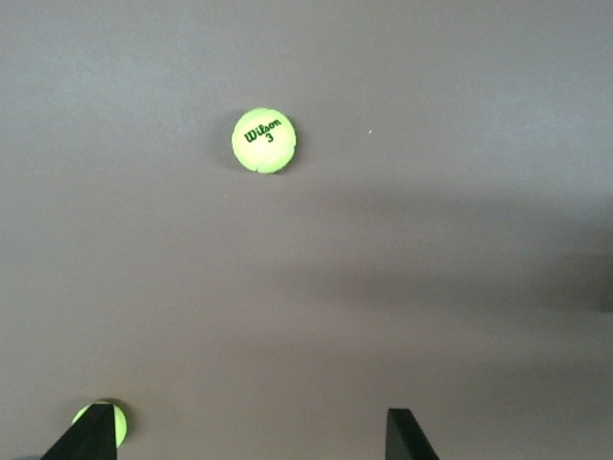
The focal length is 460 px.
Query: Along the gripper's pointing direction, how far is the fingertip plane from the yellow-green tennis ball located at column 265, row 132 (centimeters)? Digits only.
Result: 32.6
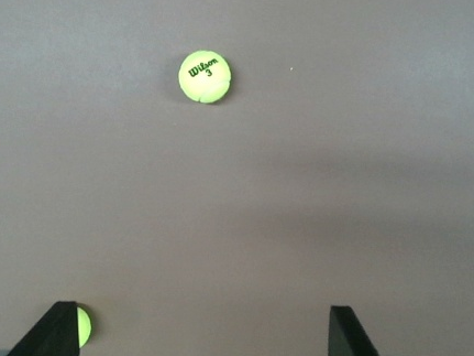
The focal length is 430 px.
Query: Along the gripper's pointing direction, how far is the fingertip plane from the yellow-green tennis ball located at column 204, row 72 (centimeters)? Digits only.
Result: 39.6
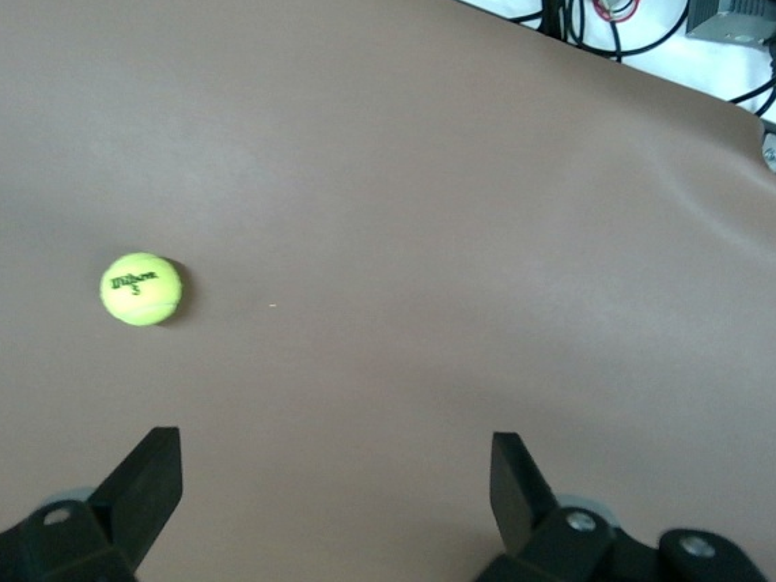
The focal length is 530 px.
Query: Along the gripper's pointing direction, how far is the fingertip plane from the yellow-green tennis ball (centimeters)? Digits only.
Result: 31.5
